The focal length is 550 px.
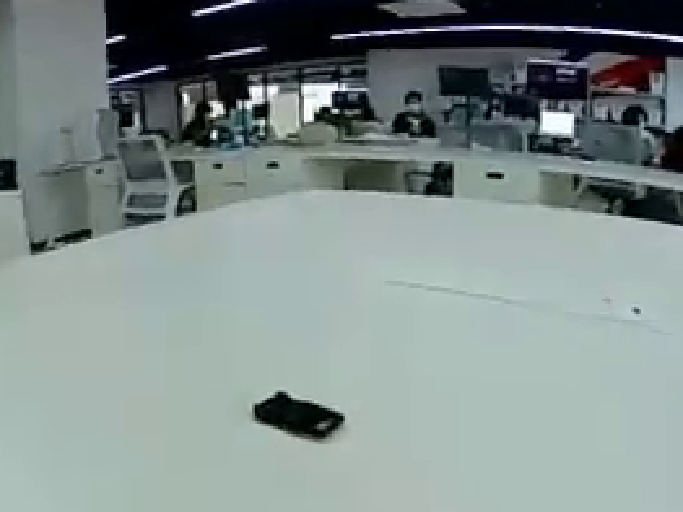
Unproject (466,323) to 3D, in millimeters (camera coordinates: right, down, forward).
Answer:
(89, 46, 383)

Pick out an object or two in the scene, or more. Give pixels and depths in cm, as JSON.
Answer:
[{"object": "small black plastic buckle", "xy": [297, 417], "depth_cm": 25.0}]

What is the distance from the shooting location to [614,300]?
1.415 feet

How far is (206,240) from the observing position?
26.73 inches

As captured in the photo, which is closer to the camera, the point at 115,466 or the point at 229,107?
the point at 115,466

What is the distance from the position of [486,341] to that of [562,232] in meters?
0.43

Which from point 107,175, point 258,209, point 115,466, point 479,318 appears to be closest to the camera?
point 115,466

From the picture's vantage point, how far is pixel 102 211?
148.99 inches

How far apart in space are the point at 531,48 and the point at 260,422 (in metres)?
6.13

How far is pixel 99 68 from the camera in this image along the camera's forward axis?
15.636ft

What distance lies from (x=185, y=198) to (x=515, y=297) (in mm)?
3157

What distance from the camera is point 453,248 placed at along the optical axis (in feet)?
1.99

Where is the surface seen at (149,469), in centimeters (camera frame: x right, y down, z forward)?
(-8.2, 9.1, 21.4)

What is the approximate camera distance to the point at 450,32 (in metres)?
5.60

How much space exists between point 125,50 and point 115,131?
241.4 centimetres

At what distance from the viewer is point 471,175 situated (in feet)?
7.60

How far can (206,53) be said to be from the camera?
228.53 inches

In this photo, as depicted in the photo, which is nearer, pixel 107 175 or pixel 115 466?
pixel 115 466
